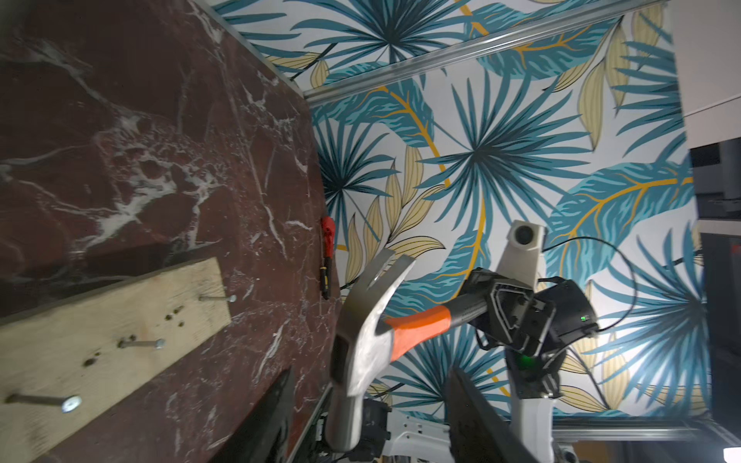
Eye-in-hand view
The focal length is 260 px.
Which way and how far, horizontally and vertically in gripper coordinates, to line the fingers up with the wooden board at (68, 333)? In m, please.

Move 0.207 metres to the left and 0.051 metres down.

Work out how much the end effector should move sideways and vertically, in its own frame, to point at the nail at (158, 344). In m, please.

The in-plane displacement from the gripper axis to the nail at (158, 344) amounts to 0.183 metres to the left and 0.097 metres down.

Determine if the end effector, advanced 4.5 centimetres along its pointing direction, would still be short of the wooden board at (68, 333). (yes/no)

yes

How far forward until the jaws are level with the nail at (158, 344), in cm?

9.7 centimetres forward.

